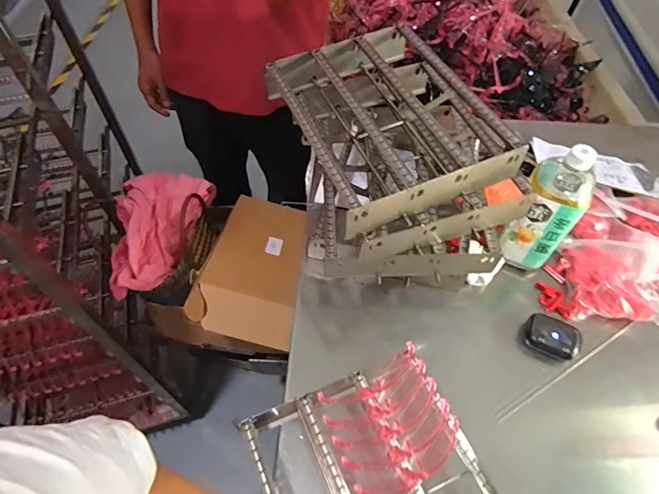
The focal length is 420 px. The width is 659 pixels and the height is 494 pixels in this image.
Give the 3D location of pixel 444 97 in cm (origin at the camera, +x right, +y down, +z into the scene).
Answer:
(16.8, -22.0, 63.1)

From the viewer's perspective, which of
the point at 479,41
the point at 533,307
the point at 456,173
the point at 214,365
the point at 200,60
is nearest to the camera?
the point at 456,173

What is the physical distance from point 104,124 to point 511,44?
3.556 feet

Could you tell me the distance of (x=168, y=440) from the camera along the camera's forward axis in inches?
51.57

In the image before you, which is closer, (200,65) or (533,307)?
(533,307)

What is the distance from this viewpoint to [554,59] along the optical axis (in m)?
1.185

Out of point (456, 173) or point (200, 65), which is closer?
point (456, 173)

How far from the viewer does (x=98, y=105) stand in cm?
113.0

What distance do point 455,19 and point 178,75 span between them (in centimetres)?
63.0

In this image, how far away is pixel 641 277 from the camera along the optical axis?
2.232 feet

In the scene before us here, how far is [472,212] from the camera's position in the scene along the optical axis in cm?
55.8

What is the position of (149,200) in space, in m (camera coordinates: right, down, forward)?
(-0.384, -0.099, 0.883)

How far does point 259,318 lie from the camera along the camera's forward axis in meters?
0.805

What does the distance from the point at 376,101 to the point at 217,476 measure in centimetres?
119.9

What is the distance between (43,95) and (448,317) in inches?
33.52

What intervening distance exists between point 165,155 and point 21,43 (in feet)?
3.060

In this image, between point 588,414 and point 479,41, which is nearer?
point 588,414

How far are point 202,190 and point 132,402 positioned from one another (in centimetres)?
70.6

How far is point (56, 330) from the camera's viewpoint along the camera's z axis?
34.25 inches

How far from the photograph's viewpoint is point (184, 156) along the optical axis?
185.8cm

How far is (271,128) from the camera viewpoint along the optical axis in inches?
46.74

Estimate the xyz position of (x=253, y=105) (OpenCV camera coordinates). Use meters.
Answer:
(-0.156, -0.287, 0.849)

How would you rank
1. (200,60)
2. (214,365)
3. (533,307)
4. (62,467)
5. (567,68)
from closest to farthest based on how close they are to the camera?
(62,467) → (533,307) → (200,60) → (567,68) → (214,365)
